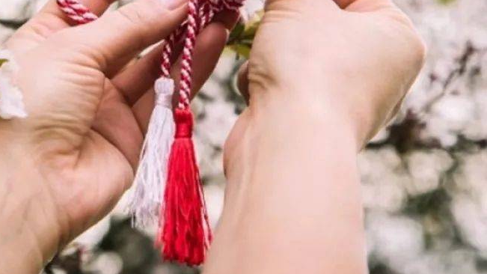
1. What is the distance between the red tassel at (183, 200) and the white tassel at (154, 159), measured point to point?
1.1in
2. What's the as-the-crow-flies distance from the point at (27, 132) to the point at (313, 66)?
5.8in
3. Length of the straight line joining the point at (274, 111) and the point at (346, 105)?
1.4in
4. The white tassel at (154, 159) is how far from the camera?
23.6in
5. Depth to the red tassel at (183, 200), please.
22.9in
6. Where along the depth axis is the point at (27, 132), counting from the camera?
23.3in
